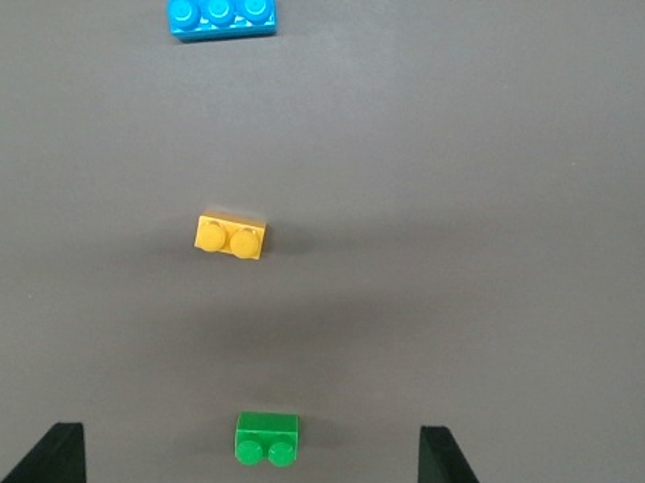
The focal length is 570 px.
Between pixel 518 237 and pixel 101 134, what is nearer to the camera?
pixel 101 134

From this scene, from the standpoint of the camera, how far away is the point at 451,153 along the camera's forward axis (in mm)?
564

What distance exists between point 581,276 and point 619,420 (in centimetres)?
17.0

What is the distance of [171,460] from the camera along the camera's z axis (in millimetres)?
611

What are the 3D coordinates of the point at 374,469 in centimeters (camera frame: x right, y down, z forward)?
(5.6, 24.8, 62.6)

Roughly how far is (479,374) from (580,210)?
0.648ft

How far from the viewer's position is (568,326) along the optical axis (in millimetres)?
606

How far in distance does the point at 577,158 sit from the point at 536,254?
104 millimetres

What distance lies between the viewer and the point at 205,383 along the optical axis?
1.954 ft

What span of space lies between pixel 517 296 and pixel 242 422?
1.022ft

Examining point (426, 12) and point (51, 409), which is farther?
point (51, 409)

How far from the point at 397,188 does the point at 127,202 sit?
10.62 inches

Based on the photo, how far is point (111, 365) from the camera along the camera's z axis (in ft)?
1.923

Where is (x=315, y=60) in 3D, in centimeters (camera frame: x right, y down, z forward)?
(-0.7, -17.4, 53.9)

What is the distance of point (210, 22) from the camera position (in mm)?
489

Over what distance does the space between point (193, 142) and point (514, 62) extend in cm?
32.1

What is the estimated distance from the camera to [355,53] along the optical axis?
0.540 meters

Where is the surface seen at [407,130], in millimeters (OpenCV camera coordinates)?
(83, -109, 557)

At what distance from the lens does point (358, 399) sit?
23.98 inches

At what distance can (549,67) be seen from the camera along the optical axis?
0.553m
